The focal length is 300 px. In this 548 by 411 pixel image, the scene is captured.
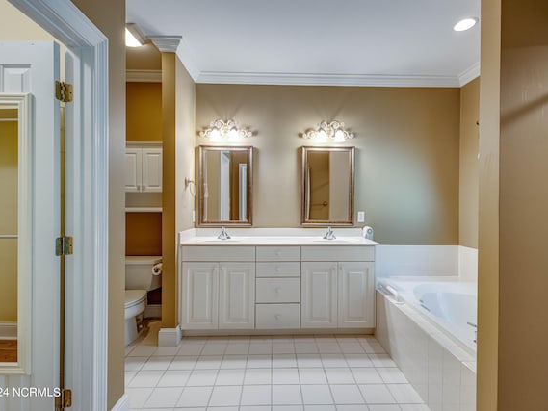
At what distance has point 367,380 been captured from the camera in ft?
6.88

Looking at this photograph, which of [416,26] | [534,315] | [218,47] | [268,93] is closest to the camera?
[534,315]

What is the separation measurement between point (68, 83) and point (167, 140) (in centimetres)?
124

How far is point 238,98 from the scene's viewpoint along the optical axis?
3.20 meters

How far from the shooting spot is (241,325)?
9.01ft

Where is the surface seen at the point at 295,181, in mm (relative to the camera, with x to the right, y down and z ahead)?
(228, -256, 3235)

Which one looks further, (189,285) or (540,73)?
(189,285)

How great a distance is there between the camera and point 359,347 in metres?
2.59

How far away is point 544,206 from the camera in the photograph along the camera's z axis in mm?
1212

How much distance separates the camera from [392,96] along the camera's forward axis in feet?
10.5

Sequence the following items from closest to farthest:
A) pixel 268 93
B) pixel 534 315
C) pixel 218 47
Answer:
pixel 534 315 < pixel 218 47 < pixel 268 93

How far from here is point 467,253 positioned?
3.03 m

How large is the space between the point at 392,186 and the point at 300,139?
1100 mm

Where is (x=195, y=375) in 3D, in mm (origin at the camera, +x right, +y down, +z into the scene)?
(-562, 1217, 2190)

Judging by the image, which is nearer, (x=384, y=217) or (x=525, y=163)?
(x=525, y=163)

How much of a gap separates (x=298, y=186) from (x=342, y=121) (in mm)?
835

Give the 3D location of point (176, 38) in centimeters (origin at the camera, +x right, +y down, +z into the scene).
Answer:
(-79, -136, 250)

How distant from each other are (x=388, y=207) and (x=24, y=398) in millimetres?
3076

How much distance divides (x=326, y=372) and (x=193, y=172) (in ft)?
7.18

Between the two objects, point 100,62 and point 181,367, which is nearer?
point 100,62

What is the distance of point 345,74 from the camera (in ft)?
10.3

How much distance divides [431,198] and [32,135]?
331 cm

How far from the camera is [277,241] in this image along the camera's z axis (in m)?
2.97
